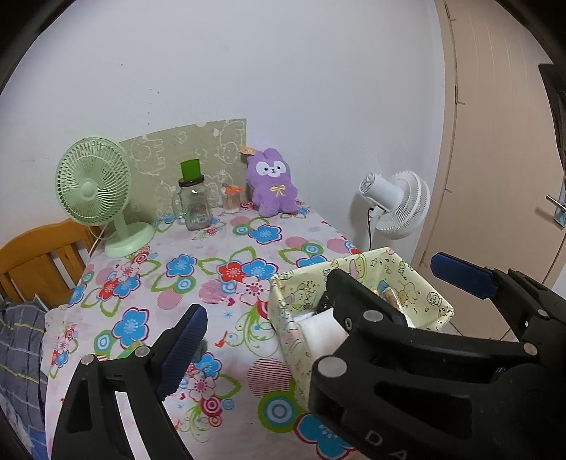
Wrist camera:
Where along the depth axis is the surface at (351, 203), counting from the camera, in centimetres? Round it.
92 cm
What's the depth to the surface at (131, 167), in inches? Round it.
20 in
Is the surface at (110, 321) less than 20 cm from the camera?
No
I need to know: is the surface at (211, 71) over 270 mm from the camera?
Yes
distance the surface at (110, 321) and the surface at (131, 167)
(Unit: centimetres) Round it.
47 cm
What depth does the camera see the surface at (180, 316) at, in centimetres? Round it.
33 cm
